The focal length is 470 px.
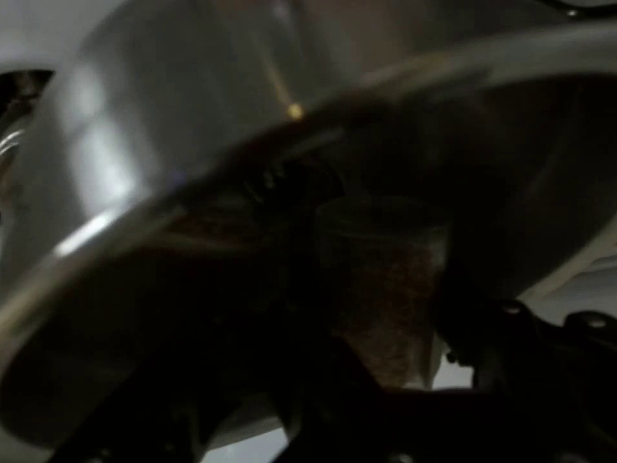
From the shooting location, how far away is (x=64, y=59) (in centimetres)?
19.4

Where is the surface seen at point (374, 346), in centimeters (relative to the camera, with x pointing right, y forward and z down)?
(2.0, 14.6, 3.5)

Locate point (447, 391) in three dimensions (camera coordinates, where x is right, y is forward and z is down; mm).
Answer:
(28, 99, 33)

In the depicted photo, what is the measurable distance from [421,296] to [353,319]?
21mm

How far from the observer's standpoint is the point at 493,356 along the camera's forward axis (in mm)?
108

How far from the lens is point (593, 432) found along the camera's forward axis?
7.8cm

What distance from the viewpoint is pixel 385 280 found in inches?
5.50

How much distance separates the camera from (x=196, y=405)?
0.320ft

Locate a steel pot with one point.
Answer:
(143, 109)

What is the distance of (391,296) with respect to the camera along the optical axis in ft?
0.464

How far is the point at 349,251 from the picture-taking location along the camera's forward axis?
0.454ft

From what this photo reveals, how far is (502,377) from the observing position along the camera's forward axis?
0.097 m
